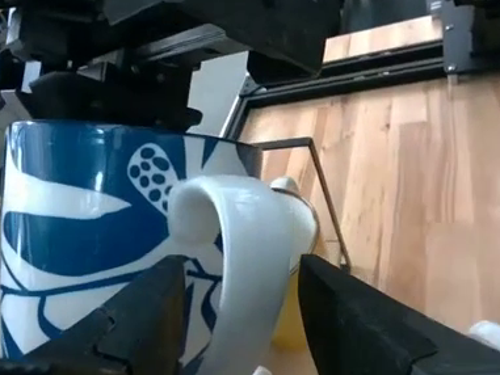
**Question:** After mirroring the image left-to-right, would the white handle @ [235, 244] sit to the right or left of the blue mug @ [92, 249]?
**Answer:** left

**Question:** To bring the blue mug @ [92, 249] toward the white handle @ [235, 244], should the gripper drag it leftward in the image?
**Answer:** no

